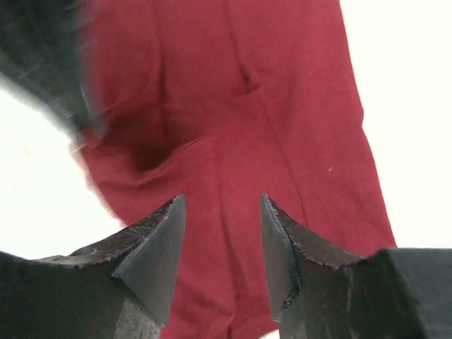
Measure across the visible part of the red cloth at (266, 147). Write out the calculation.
Physical size ≈ 26.5 cm
Opposite edges: (99, 187), (361, 126)
Size in pixels = √((361 − 99)² + (187 − 126)²) = 269 px
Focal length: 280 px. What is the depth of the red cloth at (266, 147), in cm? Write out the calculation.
Depth = focal length × physical size / size in pixels = 280 × 26.5 / 269 = 27.6 cm
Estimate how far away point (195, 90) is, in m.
0.269
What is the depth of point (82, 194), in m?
0.277
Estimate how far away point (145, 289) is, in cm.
8.4
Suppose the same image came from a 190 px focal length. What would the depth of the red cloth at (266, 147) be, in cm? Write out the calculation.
Depth = focal length × physical size / size in pixels = 190 × 26.5 / 269 = 18.7 cm
